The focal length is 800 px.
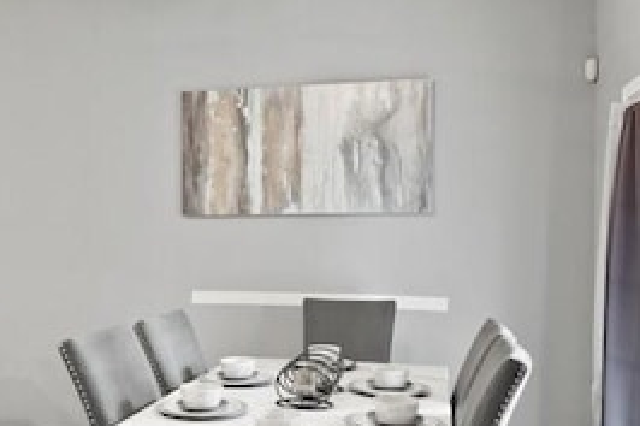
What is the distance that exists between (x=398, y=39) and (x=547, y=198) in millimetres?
1152

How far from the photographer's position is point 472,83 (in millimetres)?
4360

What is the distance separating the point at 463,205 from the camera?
4.33 metres

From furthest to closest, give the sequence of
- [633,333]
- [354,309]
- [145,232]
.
[145,232], [354,309], [633,333]

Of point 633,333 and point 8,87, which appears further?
point 8,87

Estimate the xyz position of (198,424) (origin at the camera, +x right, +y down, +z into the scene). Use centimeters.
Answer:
(-36, 63, 232)

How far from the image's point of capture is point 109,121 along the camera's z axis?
4.67m

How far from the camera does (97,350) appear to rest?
8.17 ft

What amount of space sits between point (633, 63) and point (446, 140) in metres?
1.12

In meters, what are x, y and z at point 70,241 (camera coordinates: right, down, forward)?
(-1.50, 0.17, 4.66)

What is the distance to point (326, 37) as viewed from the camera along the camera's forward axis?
448 centimetres

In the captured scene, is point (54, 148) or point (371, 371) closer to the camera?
point (371, 371)

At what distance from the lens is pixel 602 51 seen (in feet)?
13.4

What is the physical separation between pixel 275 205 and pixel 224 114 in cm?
60

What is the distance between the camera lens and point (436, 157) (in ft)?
14.3

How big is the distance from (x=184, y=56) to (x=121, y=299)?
4.79 feet

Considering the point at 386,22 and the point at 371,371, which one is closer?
the point at 371,371

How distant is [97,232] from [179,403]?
94.1 inches

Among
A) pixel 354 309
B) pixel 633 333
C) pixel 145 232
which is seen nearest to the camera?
pixel 633 333

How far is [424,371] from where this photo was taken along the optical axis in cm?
329

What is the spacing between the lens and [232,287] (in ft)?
14.8

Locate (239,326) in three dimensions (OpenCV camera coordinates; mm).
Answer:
(-465, 644, 4477)

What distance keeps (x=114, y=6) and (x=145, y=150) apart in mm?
878
